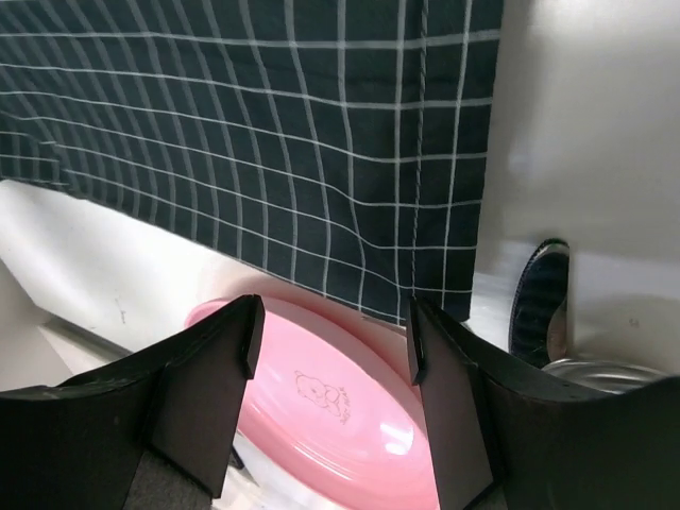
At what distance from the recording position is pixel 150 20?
168mm

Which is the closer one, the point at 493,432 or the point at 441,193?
the point at 493,432

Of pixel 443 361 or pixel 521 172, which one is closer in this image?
pixel 443 361

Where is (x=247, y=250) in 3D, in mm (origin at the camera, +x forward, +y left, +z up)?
(217, 53, 1)

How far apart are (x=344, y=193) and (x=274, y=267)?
0.06m

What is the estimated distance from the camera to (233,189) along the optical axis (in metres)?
0.20

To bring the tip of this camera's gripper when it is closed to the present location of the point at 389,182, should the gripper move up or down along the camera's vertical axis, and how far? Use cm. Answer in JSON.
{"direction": "up", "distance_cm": 4.4}

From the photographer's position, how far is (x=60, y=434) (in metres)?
0.05

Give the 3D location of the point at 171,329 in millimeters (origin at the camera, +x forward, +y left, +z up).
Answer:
(371, 159, -70)

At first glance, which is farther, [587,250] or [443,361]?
[587,250]

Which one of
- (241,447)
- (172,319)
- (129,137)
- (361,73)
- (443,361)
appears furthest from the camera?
(241,447)

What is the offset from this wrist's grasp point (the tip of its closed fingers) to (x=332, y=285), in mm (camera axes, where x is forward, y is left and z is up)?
(44, 2, 4)

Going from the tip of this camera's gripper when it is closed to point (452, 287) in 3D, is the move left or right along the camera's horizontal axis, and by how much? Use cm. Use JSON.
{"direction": "right", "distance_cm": 4.6}

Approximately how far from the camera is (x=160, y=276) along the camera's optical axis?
12.65 inches

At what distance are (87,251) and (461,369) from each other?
1.276ft

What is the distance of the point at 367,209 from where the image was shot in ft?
0.53

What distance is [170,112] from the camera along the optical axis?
0.20 m

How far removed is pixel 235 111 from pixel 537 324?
0.15 metres

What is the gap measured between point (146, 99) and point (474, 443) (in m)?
0.20

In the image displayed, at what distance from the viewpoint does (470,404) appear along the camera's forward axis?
7.7cm

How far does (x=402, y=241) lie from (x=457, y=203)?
0.087ft

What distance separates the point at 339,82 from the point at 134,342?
1.359 ft

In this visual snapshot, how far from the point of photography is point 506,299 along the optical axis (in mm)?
166

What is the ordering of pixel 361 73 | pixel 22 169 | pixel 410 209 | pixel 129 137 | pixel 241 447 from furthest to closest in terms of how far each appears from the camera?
1. pixel 241 447
2. pixel 22 169
3. pixel 129 137
4. pixel 410 209
5. pixel 361 73

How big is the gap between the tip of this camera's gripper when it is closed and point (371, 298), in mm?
38

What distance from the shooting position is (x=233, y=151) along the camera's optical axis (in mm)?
190

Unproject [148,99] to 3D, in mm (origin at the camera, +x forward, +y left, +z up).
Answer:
(199, 97, 74)
